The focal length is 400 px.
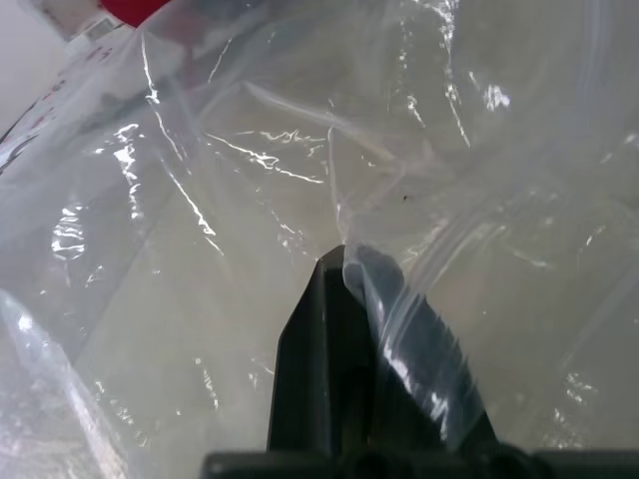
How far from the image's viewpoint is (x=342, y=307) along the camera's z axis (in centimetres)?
7.1

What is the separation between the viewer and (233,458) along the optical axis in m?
0.046

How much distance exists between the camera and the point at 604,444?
0.088 metres

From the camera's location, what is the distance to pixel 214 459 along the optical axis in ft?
0.154

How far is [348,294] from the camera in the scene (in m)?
0.073

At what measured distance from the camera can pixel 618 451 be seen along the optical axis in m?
0.046

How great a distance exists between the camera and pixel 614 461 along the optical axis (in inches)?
1.74

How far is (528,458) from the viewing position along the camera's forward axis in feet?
0.147

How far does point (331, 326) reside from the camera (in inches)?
2.63
